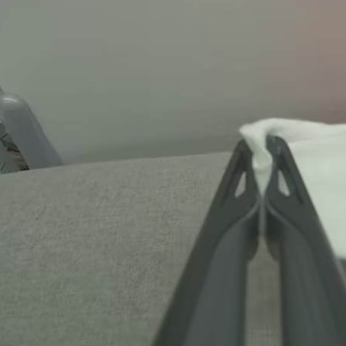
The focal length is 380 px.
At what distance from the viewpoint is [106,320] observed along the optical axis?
19.2 centimetres

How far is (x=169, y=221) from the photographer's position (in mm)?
226

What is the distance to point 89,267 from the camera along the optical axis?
0.214m

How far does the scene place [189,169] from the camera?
0.859 ft

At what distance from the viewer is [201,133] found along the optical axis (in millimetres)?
522

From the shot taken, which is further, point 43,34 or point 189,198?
point 43,34

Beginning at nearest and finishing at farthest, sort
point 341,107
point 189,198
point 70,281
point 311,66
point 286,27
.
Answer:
point 70,281, point 189,198, point 286,27, point 311,66, point 341,107

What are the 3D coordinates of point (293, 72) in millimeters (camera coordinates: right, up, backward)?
(143, 120, -421)

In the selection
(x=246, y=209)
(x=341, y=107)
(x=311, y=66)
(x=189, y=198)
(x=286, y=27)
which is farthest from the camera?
(x=341, y=107)

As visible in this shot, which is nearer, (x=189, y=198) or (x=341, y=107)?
(x=189, y=198)

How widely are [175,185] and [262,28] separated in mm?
232

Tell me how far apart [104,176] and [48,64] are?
0.259 m

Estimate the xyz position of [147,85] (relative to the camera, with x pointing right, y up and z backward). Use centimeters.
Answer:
(-3.2, 11.1, -47.2)

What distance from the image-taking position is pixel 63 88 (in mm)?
496

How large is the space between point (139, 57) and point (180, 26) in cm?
6.6

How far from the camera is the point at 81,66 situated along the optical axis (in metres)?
0.465

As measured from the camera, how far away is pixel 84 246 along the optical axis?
0.737 ft

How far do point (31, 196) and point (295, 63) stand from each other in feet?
1.009

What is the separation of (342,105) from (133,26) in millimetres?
274

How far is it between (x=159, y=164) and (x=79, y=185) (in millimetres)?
54

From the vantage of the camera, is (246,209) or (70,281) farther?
(70,281)

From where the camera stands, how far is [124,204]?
9.60 inches

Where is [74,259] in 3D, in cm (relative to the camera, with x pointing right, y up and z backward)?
(-5.1, -4.5, -21.9)
